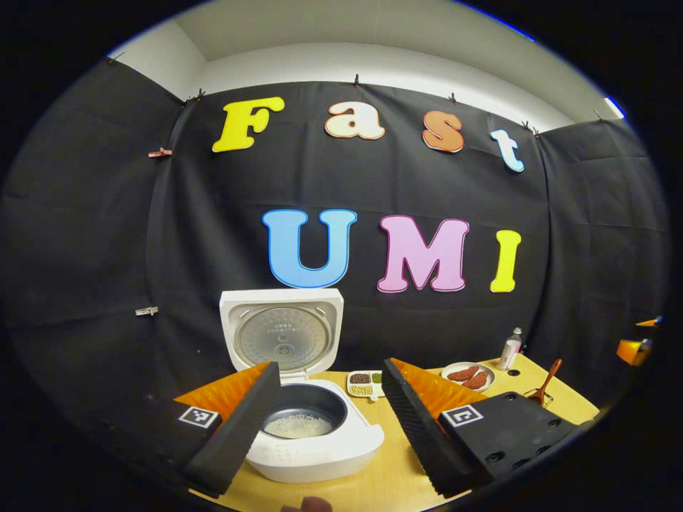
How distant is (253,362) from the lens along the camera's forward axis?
411mm

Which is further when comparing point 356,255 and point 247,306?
point 356,255

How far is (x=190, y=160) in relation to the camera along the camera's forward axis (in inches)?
28.42

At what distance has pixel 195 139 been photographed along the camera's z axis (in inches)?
28.24

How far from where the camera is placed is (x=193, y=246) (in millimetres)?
744

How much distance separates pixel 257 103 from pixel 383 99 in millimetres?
547

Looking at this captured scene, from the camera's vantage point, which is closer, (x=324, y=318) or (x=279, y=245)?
(x=324, y=318)

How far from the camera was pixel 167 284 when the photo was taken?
717 mm

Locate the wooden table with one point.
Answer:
(390, 483)

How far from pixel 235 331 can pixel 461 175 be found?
93.0cm

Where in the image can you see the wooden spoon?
[546,381]

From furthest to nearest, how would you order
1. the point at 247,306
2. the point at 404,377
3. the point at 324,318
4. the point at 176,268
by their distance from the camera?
the point at 176,268 → the point at 324,318 → the point at 247,306 → the point at 404,377

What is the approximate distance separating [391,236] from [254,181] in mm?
548

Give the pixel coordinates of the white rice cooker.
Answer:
(314, 444)

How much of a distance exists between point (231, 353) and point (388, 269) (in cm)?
58.4

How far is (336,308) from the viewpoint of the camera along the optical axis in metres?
0.439

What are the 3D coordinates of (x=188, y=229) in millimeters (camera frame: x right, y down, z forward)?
(-595, -123, 737)

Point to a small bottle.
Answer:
[512, 348]

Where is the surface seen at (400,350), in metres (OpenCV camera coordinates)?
(0.236, 0.415, 0.792)

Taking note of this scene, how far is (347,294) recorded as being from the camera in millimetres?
788

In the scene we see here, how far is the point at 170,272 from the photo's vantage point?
2.363ft
